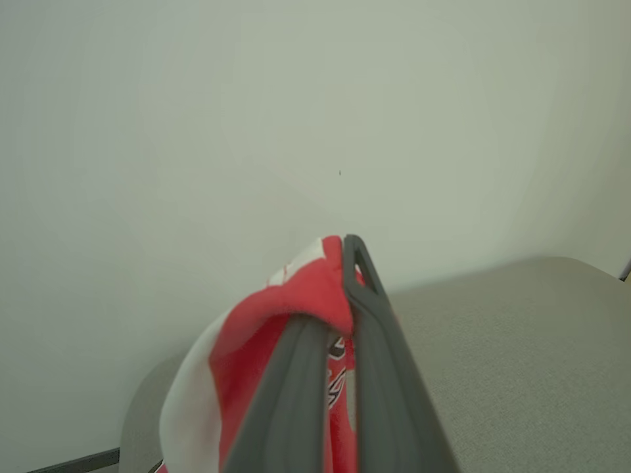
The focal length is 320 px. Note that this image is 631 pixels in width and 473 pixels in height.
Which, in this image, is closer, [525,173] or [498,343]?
[498,343]

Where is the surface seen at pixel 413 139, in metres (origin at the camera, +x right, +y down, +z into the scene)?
(0.141, -0.140, 0.467)

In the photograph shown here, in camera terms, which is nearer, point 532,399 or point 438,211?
point 532,399

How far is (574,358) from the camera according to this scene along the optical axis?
1.560ft

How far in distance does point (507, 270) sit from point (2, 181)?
31.26 inches

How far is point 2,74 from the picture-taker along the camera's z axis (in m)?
0.286

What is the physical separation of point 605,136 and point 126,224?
2.751 feet

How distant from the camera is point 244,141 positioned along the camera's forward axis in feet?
1.273

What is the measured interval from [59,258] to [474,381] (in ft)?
1.746

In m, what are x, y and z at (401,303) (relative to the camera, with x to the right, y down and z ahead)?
(0.142, 0.110, 0.533)

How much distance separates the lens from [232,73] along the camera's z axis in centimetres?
34.8

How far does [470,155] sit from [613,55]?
29.7 cm

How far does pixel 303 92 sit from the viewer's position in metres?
0.383

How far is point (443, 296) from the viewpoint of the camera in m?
0.560

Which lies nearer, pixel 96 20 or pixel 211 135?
pixel 96 20

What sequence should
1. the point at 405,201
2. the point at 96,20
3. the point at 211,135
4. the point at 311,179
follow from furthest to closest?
the point at 405,201
the point at 311,179
the point at 211,135
the point at 96,20

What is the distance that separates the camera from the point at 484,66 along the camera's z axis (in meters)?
0.444

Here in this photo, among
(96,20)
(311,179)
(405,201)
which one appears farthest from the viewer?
(405,201)

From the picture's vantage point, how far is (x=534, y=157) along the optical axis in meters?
0.572

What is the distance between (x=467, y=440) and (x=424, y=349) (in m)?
0.122

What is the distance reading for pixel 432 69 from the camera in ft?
1.393

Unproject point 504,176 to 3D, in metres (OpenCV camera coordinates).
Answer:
(0.339, -0.108, 0.572)

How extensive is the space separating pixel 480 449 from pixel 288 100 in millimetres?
445
